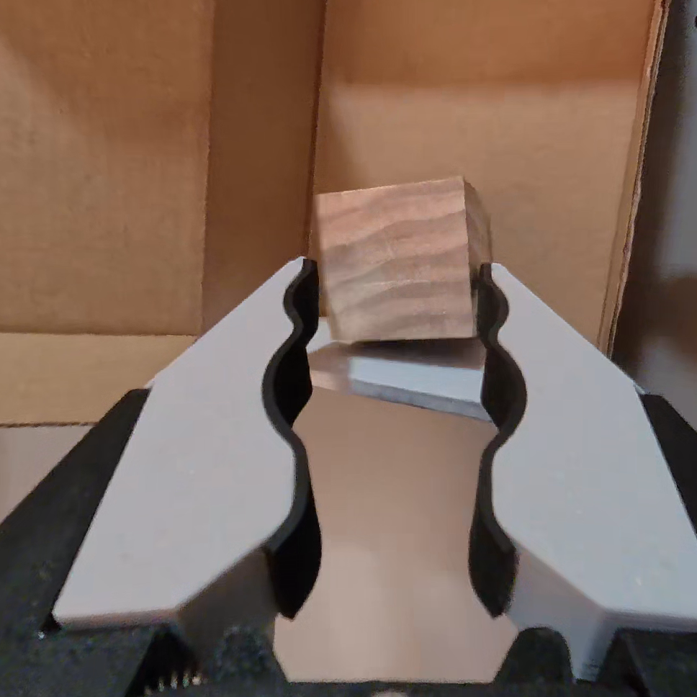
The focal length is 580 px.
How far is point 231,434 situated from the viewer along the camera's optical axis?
8.8 cm

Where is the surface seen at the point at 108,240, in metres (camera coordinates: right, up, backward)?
(-0.060, 0.028, -0.153)

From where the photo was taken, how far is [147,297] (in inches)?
6.27

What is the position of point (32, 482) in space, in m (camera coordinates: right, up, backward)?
(-0.146, -0.062, -0.289)

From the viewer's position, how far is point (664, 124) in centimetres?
15.1

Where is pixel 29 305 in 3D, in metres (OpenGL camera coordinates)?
(-0.078, 0.011, -0.152)

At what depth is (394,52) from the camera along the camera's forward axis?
181 mm

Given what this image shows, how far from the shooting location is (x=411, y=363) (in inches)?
5.76

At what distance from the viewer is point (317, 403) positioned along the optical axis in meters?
0.21

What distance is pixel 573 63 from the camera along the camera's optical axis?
15.8 centimetres

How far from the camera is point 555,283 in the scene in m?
0.17

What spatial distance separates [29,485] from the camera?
291 mm
